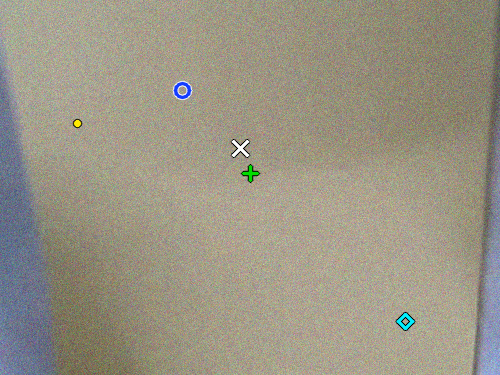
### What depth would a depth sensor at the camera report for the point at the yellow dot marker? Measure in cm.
19.3 centimetres

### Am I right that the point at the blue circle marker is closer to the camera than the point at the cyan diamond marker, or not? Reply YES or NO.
NO

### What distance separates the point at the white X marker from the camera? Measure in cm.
15.9 centimetres

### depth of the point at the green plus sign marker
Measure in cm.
15.9 centimetres

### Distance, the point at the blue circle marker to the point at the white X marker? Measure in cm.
2.1 centimetres

